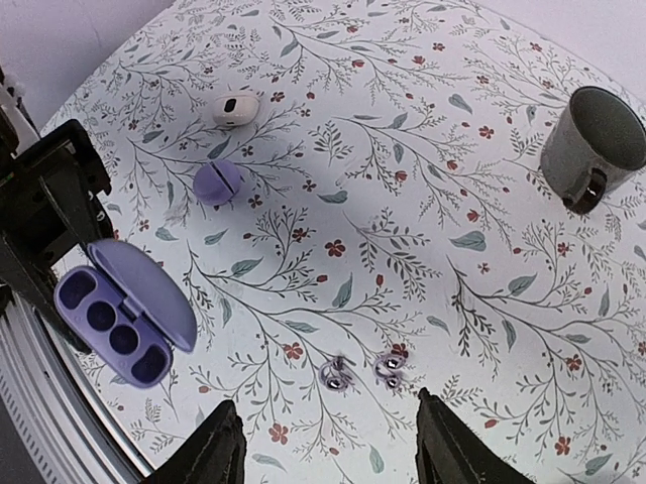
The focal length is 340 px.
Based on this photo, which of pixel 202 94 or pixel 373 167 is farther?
pixel 202 94

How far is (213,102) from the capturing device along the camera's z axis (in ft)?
1.276

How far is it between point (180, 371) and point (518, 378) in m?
0.300

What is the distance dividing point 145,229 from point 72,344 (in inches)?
9.36

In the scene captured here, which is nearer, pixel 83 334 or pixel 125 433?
pixel 83 334

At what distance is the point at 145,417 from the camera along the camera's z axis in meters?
0.272

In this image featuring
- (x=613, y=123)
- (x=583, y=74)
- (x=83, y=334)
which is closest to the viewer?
(x=83, y=334)

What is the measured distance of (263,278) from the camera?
11.95 inches

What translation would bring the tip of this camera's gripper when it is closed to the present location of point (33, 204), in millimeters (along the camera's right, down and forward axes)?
(-151, -71, 39)

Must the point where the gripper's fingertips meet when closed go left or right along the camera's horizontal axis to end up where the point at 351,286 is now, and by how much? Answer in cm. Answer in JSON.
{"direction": "right", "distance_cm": 2.2}

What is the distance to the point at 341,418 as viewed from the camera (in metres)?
0.254

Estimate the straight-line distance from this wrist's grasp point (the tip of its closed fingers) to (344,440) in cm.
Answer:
19.0

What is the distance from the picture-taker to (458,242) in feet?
0.948

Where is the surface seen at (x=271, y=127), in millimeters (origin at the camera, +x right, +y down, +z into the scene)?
(-59, -123, 360)

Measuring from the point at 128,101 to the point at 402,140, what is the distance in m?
0.393

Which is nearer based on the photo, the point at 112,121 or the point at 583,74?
the point at 583,74

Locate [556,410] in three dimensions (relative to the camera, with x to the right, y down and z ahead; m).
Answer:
(0.200, 0.148, 0.225)

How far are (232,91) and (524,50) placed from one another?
386mm

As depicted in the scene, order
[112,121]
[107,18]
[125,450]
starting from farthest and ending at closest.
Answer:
[107,18], [112,121], [125,450]

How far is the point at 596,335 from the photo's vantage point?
0.784 feet

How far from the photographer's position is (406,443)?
0.240m

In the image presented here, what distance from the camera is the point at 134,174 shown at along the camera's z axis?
1.215 feet

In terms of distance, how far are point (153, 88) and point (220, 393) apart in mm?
414

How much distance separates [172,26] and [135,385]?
1.938 feet

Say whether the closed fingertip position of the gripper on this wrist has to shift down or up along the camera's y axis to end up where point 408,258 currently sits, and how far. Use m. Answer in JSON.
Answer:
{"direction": "up", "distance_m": 0.036}

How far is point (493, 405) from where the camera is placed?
238 mm

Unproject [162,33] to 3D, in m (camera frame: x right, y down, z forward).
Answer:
(-0.281, -0.357, 0.476)
